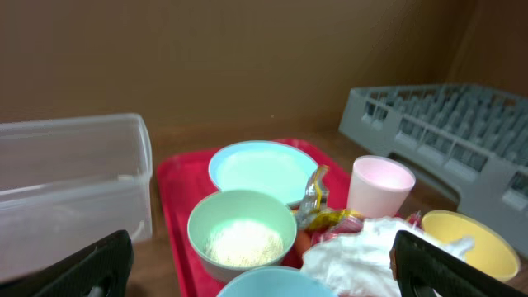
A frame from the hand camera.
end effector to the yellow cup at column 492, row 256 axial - 11 cm
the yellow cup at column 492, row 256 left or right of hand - right
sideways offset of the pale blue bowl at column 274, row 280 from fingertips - right by 1 cm
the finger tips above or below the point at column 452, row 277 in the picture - above
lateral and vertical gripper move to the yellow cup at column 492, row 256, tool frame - right by 22 cm, down by 13 cm
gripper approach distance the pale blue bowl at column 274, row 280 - 10 cm
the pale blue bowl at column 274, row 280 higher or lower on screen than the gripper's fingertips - lower
